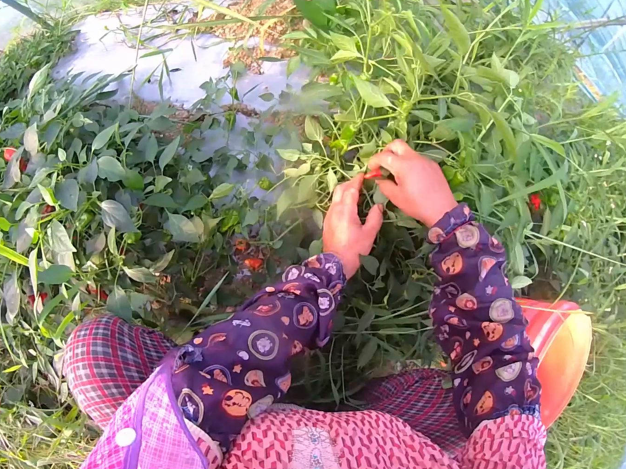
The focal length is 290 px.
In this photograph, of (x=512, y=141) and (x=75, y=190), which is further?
(x=75, y=190)

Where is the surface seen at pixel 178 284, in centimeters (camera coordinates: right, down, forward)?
(-24.6, 9.1, 47.6)

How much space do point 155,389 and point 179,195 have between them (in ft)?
1.166

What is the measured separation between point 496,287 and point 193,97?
75.8 centimetres

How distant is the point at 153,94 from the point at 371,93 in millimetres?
611

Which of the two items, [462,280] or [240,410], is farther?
[462,280]

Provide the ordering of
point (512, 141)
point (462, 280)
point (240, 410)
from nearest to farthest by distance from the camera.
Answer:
point (512, 141), point (240, 410), point (462, 280)

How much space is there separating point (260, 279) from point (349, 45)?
0.492 metres

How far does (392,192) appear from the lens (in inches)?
14.89

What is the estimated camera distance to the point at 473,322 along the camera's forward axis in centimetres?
30.5

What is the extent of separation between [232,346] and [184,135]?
1.722 ft

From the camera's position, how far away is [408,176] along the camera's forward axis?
0.351m

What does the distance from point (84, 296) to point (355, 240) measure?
44.2 cm

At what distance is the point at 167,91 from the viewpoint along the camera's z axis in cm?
60.5

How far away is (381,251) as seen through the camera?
0.556 metres

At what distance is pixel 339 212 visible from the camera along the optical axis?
401mm

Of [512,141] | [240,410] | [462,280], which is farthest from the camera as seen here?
[462,280]

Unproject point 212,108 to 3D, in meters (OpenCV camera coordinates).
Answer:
(-0.229, -0.301, 0.592)

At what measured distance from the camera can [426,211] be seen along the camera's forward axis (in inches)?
13.52

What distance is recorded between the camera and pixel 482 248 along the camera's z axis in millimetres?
317

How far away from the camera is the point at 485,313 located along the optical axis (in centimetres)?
30.1

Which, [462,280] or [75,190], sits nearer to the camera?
[75,190]

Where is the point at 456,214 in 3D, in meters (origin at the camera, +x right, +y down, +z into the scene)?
(0.183, -0.026, 0.327)
